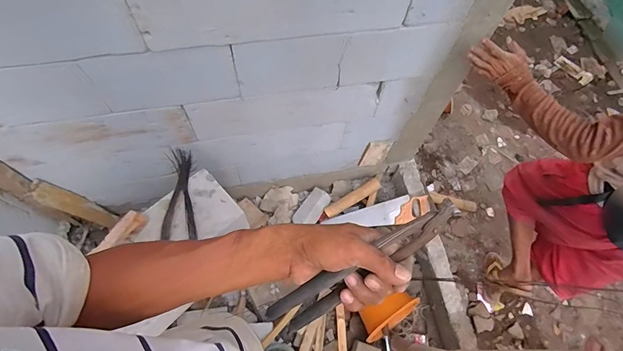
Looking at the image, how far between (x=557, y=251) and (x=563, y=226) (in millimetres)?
178

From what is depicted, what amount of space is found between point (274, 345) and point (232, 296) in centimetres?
25.9

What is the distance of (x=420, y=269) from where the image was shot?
1513 mm

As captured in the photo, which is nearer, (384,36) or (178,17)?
(178,17)

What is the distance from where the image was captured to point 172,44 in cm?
78.2

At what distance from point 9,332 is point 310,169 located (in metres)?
1.30

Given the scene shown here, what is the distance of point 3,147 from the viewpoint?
3.247ft

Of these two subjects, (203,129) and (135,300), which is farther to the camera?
(203,129)

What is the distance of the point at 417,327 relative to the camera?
146.2 cm

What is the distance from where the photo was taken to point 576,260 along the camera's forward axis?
1.21 metres

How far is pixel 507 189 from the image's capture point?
1.35m

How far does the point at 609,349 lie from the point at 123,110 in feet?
3.42

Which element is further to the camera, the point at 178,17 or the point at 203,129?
the point at 203,129

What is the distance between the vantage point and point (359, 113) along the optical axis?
1188mm

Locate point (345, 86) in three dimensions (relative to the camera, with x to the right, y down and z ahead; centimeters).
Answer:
(10.1, -26.4, 104.6)

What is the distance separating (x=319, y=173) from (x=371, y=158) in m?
0.24

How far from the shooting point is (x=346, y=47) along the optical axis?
0.91m

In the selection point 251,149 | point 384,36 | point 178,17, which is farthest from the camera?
point 251,149

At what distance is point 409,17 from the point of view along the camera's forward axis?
2.769 ft

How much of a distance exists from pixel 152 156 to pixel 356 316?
0.99 meters

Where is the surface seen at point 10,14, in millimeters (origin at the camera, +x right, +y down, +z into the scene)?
(-560, -298, 657)

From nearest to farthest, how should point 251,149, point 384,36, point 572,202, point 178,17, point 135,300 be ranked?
point 135,300
point 178,17
point 384,36
point 572,202
point 251,149

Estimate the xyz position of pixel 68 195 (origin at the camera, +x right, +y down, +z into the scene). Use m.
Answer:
(-0.868, 0.071, 1.265)
